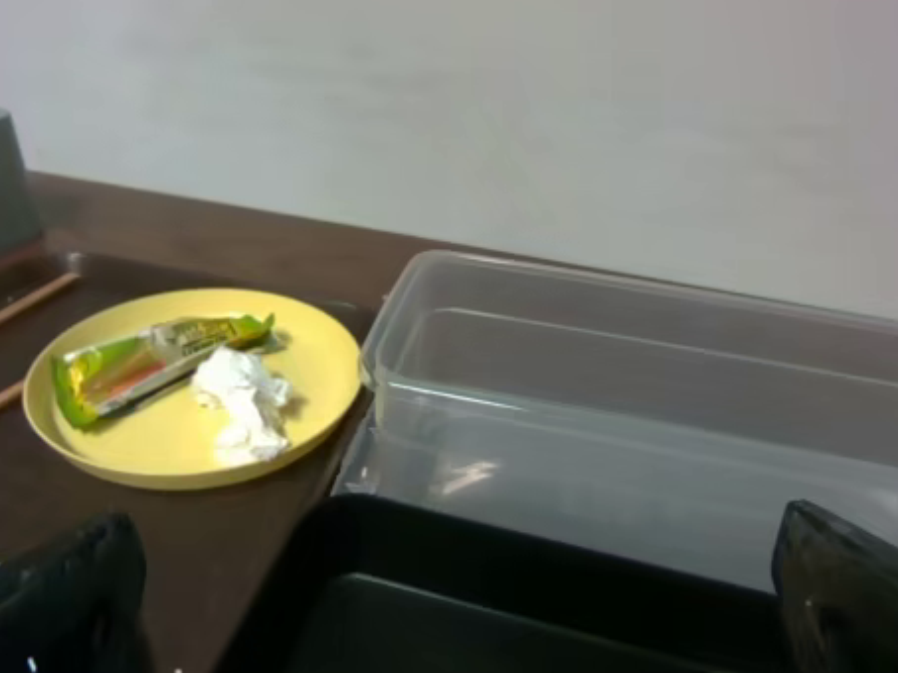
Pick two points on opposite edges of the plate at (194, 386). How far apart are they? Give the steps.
Actual span ~ 17.9 cm
Edge pixels: (24, 389), (357, 389)
Span in pixels = 357 - 24 = 333 px
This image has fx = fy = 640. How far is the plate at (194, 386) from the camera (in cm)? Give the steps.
Depth = focal length * actual span / span in pixels = 640 * 17.9 / 333 = 34.4 cm
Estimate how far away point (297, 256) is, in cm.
56.4
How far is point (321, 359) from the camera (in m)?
0.411
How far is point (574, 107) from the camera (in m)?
0.544
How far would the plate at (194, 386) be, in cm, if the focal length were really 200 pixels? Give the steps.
Depth = focal length * actual span / span in pixels = 200 * 17.9 / 333 = 10.8 cm
